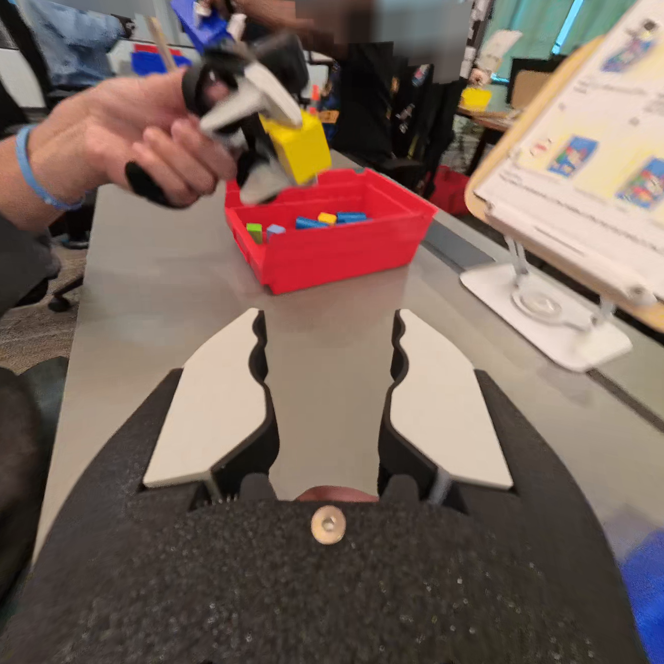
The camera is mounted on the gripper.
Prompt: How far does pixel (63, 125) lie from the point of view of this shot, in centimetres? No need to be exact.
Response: 23 centimetres

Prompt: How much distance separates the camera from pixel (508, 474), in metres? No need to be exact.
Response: 0.06 metres

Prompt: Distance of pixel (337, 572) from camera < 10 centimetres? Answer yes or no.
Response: yes

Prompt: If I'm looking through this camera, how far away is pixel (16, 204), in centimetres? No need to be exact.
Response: 25 centimetres

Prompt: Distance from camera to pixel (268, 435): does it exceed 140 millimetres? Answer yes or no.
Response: no

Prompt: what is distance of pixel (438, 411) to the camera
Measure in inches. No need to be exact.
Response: 3 inches

